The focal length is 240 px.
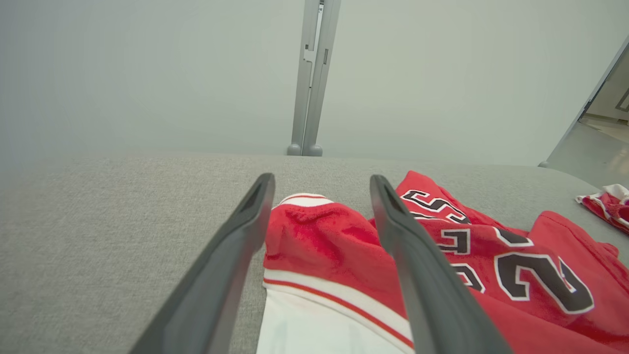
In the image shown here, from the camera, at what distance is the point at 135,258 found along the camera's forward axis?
19.1 cm

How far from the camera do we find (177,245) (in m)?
0.21

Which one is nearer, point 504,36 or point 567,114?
point 504,36

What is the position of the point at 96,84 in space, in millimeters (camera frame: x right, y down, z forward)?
(-504, -195, 538)

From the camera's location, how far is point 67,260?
0.18m

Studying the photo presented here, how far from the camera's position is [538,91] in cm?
73.2

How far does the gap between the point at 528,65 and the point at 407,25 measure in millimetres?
420

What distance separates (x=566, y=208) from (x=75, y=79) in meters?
1.00

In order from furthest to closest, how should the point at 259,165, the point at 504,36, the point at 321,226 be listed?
the point at 504,36
the point at 259,165
the point at 321,226

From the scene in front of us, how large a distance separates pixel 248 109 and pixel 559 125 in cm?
106.5

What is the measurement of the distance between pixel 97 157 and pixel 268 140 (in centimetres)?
41.0

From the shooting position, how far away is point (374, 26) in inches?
22.29

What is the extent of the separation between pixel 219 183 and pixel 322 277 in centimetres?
17.5

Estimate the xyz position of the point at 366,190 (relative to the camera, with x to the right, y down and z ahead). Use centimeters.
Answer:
(7.0, 2.9, 31.7)

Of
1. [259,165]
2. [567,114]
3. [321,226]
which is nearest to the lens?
[321,226]

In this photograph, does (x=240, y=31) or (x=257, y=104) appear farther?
(x=257, y=104)

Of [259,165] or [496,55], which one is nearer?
[259,165]

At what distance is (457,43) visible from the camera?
61.3 cm

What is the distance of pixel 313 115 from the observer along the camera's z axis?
0.66 m

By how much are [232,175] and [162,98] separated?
420 mm

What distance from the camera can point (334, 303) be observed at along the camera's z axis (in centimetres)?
17.7

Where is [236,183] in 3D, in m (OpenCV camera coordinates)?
(-0.094, 0.019, 0.293)

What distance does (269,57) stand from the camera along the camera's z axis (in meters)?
0.57
